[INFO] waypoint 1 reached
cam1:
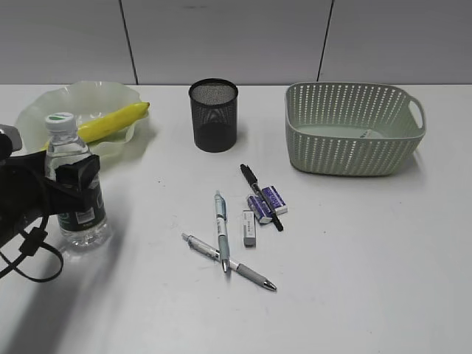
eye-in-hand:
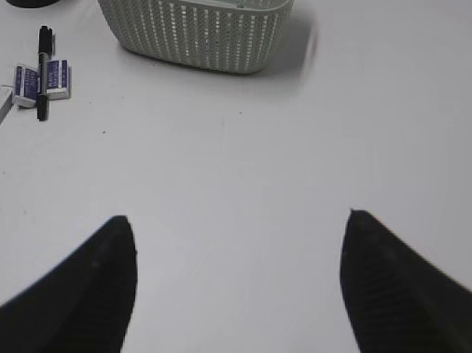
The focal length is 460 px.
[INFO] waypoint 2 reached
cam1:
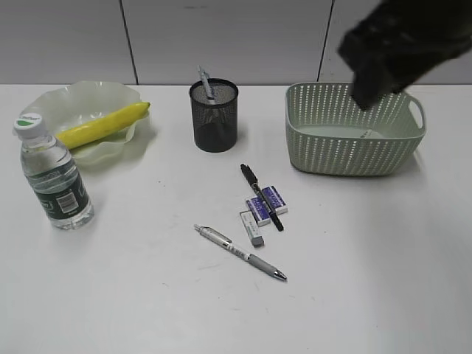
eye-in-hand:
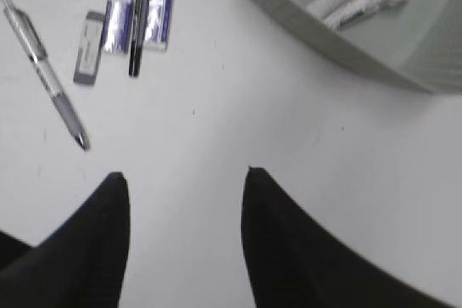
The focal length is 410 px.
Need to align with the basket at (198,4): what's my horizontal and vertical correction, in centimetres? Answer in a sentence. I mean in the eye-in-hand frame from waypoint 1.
To point right at the basket at (198,4), I need to shift 3.3 cm to the left and 2.5 cm up.
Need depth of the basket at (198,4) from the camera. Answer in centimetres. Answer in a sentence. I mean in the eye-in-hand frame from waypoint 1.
The camera is separated from the basket at (198,4) by 41.6 cm.
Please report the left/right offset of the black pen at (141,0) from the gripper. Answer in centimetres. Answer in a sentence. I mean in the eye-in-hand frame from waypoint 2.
Measured left/right from the fingertips, the black pen at (141,0) sits 3.3 cm to the left.
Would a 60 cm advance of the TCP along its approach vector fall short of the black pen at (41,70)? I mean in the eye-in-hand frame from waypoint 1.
no
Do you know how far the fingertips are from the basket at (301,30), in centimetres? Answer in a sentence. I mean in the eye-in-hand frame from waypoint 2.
The distance separating the basket at (301,30) from the fingertips is 24.2 cm.
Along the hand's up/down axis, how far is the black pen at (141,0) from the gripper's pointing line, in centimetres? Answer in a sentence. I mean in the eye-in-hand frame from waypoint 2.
To line the gripper up with the black pen at (141,0) in its own frame, it must move 1.9 cm up.
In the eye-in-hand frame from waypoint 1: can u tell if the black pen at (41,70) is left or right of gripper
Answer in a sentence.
In the photo, the black pen at (41,70) is found to the left of the gripper.
